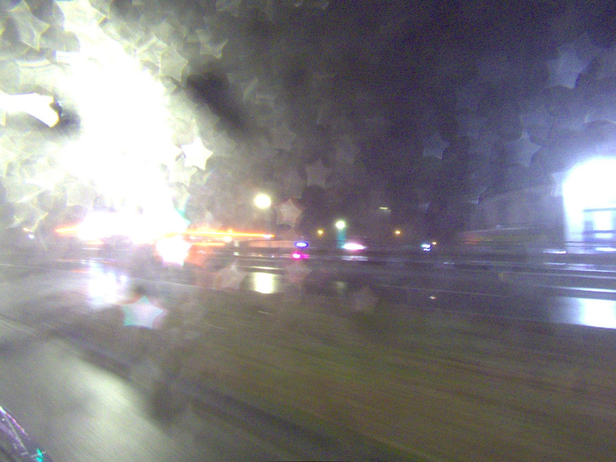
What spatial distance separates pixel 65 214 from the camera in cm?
3686

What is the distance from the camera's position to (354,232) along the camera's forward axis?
106 ft

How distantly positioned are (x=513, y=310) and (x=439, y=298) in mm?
4671

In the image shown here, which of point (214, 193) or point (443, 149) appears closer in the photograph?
point (443, 149)

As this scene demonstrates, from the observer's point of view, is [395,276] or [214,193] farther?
[214,193]

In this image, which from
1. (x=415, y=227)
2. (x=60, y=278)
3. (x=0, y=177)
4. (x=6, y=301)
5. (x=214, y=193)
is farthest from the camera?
(x=415, y=227)

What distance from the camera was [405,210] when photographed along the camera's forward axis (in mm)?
16429

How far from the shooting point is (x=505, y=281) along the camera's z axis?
12371 millimetres

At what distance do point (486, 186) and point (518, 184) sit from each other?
13.1 metres

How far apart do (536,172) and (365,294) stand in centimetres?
2003

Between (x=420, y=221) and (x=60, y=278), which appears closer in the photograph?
(x=60, y=278)

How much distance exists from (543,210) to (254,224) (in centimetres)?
2365

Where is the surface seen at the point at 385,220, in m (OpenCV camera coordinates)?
(8.37, -1.13, 41.00)

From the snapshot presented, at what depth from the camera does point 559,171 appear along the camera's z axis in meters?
23.2

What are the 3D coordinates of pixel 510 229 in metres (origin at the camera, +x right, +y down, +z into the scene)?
(13.70, -0.11, 25.82)

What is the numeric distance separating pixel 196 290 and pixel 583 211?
82.1 ft

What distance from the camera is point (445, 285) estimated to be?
11913 mm

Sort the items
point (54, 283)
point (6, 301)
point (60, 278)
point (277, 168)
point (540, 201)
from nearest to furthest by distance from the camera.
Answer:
1. point (277, 168)
2. point (6, 301)
3. point (54, 283)
4. point (60, 278)
5. point (540, 201)

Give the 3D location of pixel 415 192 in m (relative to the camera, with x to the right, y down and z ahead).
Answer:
(4.63, -1.59, 16.39)

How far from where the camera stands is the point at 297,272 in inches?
689

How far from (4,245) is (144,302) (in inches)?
1044

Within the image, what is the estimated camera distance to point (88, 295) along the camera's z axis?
10329 mm

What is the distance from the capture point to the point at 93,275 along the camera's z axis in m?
16.2
